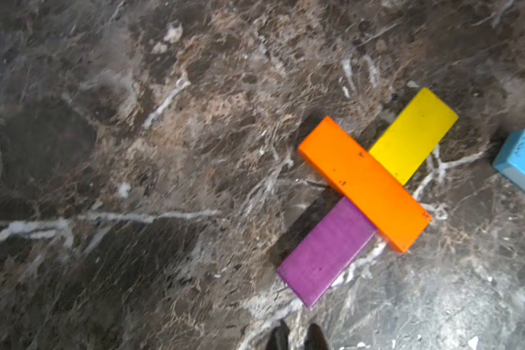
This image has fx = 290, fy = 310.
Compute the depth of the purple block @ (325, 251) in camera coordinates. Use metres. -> About 0.170 metres.
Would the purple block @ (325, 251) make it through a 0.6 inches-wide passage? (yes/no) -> No.
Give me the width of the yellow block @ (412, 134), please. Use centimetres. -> About 3.0 centimetres.
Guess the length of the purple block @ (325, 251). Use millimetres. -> About 59 millimetres.
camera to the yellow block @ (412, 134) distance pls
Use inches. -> About 7.4 inches.
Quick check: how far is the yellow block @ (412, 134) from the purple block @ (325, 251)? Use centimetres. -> About 9.1 centimetres.
